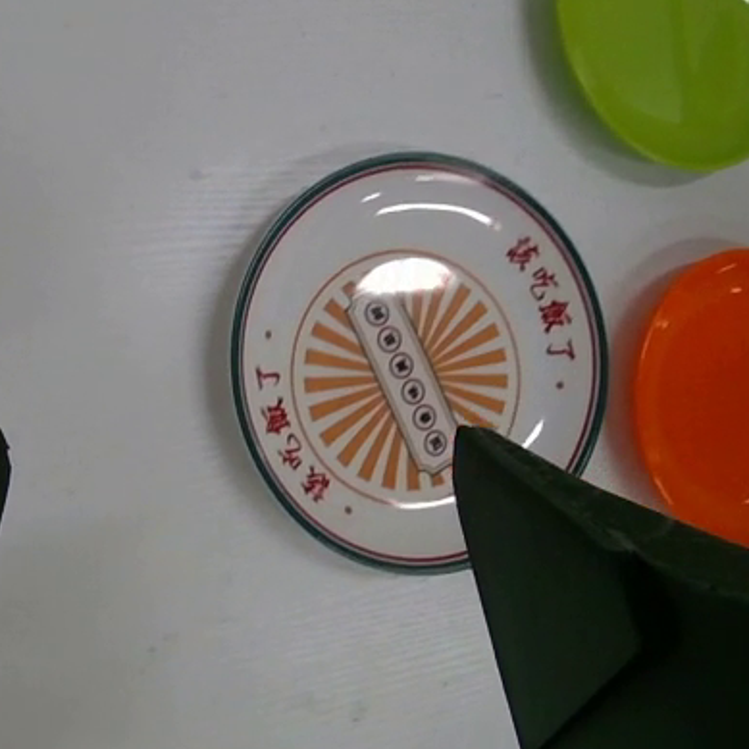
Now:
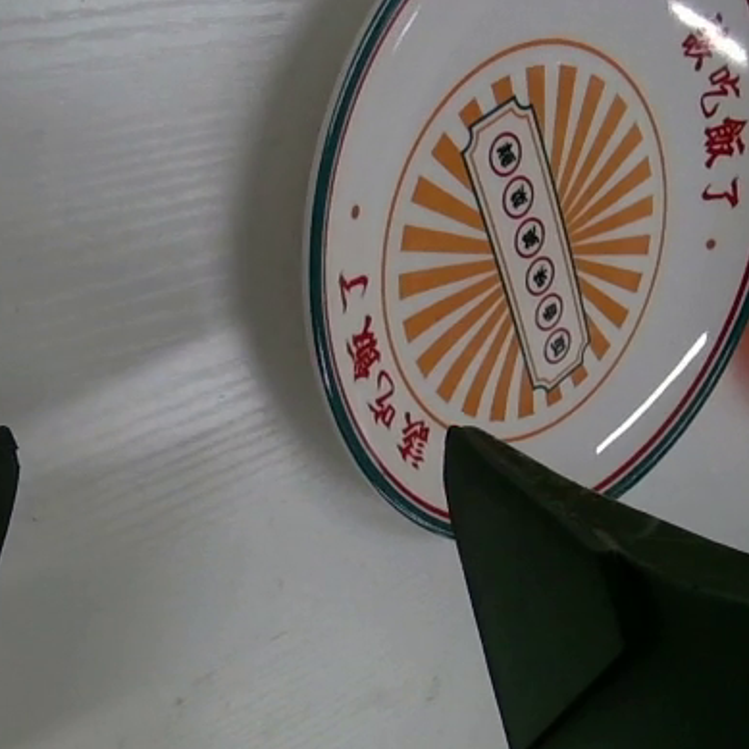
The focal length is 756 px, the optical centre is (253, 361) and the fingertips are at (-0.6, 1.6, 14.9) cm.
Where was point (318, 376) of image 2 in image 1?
[237, 423]
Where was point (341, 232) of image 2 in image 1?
[257, 343]
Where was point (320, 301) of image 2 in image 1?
[238, 376]
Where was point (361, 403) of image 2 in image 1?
[272, 449]
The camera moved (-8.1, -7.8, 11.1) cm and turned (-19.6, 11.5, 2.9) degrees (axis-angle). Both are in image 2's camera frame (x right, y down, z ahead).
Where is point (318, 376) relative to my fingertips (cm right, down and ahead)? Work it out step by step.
In image 1: (237, 423)
Lens distortion: small
With the camera's turn undone = (237, 423) rotated by (19.6, -11.5, -2.9) degrees = (74, 162)
Shift in x = 74 - 318 = -244 px
Pixels from centre = 74 - 253 = -179 px
Depth = (focal length * move right - pixels from centre * move ahead) / shift = (756 * (-8.1) - (-179) * 11.1) / (-244) = (-6123.6 - (-1986.9)) / (-244) = -4136.7 / (-244) = 17.0 cm
Right of the camera = (x - centre x) * depth / focal length = (318 - 253) * 17.0 / 756 = 1.5 cm
Down from the camera = (y - centre y) * depth / focal length = (376 - 361) * 17.0 / 756 = 0.3 cm
From the fingertips = (right, down, depth) - fingertips = (1.5, 0.3, 17.0) - (-0.6, 1.6, 14.9) = (2.1, -1.3, 2.1) cm
Between the fingers? no
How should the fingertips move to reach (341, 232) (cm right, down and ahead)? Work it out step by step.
In image 1: (257, 343)
Lens distortion: small
With the camera's turn undone = (257, 343) rotated by (19.6, -11.5, -2.9) degrees = (89, 71)
Shift in x = 89 - 341 = -252 px
Pixels from centre = 89 - 253 = -164 px
Depth = (focal length * move right - pixels from centre * move ahead) / shift = (756 * (-8.1) - (-164) * 11.1) / (-252) = (-6123.6 - (-1820.4)) / (-252) = -4303.2 / (-252) = 17.1 cm
Right of the camera = (x - centre x) * depth / focal length = (341 - 253) * 17.1 / 756 = 2.0 cm
Down from the camera = (y - centre y) * depth / focal length = (232 - 361) * 17.1 / 756 = -2.9 cm
From the fingertips = (right, down, depth) - fingertips = (2.0, -2.9, 17.1) - (-0.6, 1.6, 14.9) = (2.6, -4.5, 2.2) cm
Between the fingers? no
